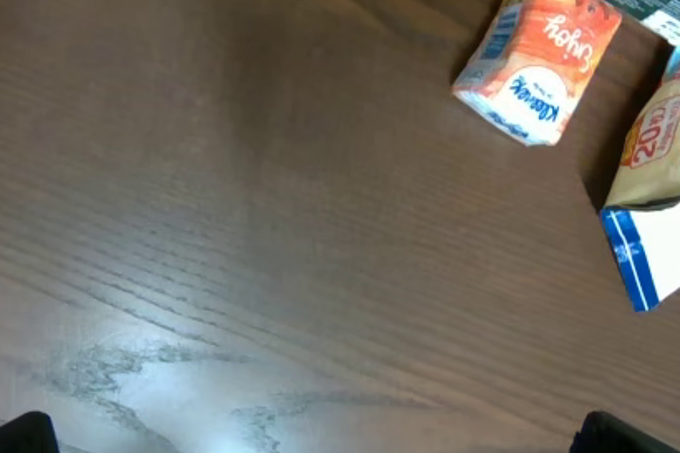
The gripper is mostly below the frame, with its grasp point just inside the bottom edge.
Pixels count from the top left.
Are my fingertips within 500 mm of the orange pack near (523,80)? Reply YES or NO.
YES
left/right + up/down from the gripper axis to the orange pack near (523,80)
98 mm right, 35 mm up
